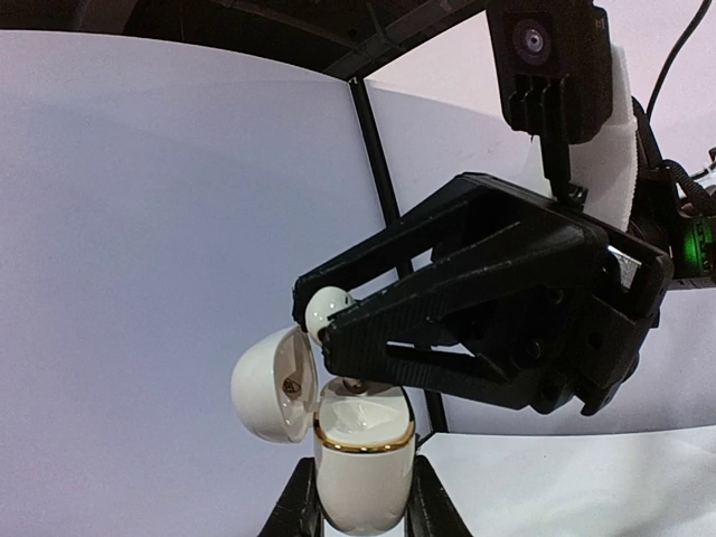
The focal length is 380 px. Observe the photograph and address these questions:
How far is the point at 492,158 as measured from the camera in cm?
75.1

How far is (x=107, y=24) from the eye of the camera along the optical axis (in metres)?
1.360

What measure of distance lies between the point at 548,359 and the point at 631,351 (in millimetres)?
30

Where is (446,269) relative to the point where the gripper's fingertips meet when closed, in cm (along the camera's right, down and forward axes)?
(2.5, -5.4, 1.2)

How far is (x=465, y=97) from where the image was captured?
0.760m

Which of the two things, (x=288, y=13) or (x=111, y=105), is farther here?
(x=288, y=13)

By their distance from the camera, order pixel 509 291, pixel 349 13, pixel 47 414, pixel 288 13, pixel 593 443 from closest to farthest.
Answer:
1. pixel 509 291
2. pixel 47 414
3. pixel 593 443
4. pixel 288 13
5. pixel 349 13

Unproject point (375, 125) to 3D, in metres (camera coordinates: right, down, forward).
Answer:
(0.066, -0.366, 0.929)

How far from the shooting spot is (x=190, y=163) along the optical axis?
0.591 metres

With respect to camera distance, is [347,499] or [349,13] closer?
[347,499]

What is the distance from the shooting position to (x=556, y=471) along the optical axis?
0.543m

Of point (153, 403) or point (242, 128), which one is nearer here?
point (153, 403)

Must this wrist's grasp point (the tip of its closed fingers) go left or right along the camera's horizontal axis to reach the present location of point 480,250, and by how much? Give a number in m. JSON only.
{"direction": "right", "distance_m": 0.035}

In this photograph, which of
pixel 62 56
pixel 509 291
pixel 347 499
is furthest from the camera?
pixel 62 56

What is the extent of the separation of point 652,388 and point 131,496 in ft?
3.065

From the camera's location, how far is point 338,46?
2429mm

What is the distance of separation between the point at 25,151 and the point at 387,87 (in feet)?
2.614

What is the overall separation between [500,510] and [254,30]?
8.585 ft

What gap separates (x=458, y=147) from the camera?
0.799 meters

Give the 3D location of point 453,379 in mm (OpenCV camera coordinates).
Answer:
(34, 36, 118)

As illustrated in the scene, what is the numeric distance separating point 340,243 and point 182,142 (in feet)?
1.264

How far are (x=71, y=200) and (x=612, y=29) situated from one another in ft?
3.231

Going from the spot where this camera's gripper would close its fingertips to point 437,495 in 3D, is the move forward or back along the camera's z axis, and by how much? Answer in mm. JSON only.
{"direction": "back", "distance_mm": 20}

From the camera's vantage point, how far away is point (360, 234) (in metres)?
0.865

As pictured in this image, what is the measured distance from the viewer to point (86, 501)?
38.2 cm

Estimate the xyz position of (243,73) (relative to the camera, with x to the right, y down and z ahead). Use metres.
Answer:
(-0.214, -0.397, 0.687)

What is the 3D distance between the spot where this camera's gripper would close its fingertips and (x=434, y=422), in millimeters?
927
